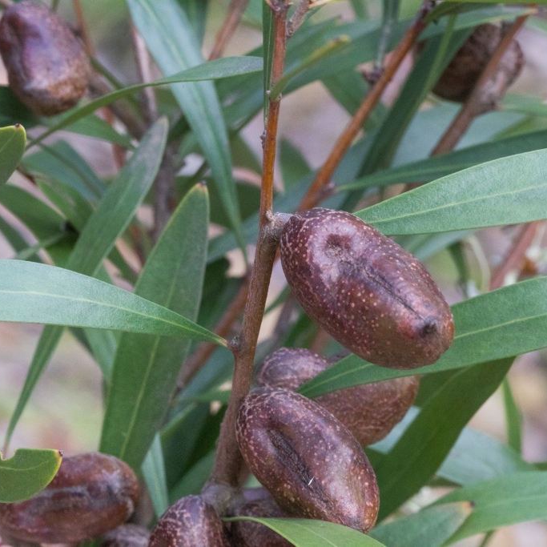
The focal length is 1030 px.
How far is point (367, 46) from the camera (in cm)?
22.3
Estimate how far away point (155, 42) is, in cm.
20.9
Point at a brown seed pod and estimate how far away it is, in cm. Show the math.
Pixel: (366, 289)
Endpoints: (287, 223), (440, 355)
Apparent size = √((440 − 287)² + (355 − 223)²) = 202 px
Real size ≈ 2.7 cm
Depth = focal length × real size / apparent size = 1030 × 2.7 / 202 = 13.8 cm
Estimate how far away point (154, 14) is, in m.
0.212
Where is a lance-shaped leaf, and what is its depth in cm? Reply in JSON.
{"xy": [1, 299], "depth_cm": 14.1}
